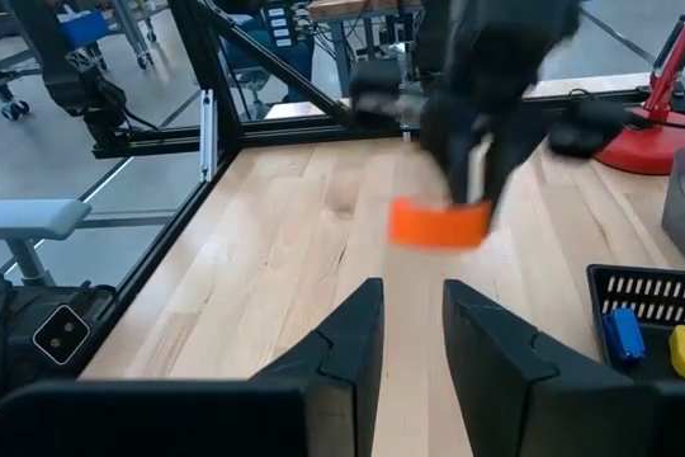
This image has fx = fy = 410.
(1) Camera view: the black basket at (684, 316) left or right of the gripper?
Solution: Right.
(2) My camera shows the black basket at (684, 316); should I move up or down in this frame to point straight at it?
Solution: Down.
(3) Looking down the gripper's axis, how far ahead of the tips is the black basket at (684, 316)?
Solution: 19 centimeters.
